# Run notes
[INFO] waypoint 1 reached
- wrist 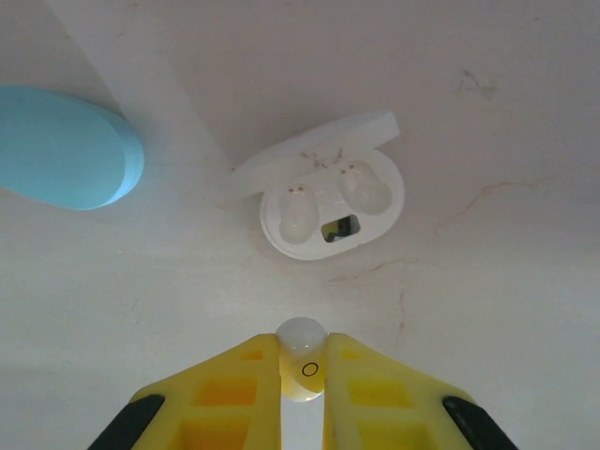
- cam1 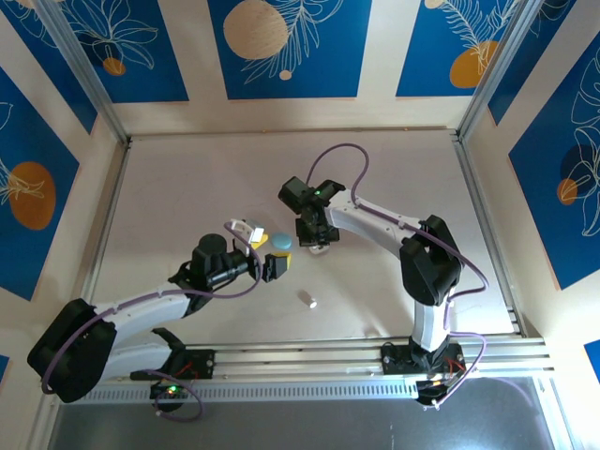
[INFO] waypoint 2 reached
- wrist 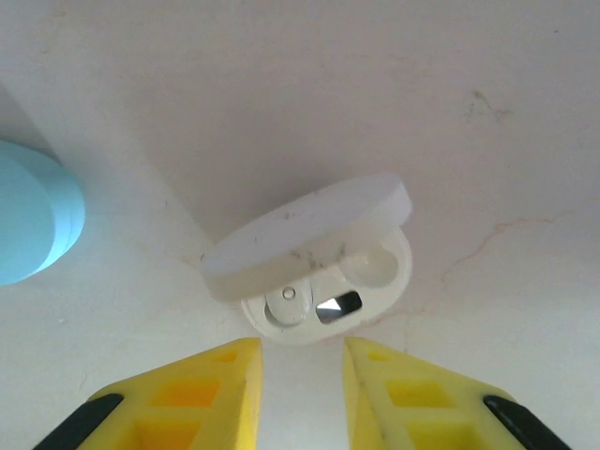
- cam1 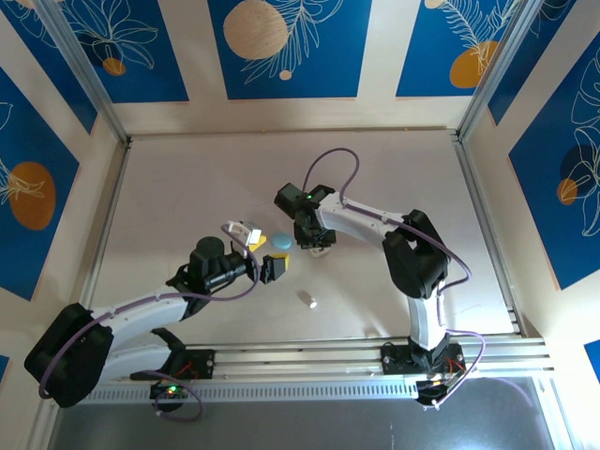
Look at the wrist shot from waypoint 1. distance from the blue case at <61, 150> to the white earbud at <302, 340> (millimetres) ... 113
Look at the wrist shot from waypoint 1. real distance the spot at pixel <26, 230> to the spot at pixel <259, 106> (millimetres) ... 122
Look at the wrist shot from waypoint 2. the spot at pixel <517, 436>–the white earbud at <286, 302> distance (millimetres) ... 76
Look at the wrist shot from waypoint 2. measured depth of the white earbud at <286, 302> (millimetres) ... 120
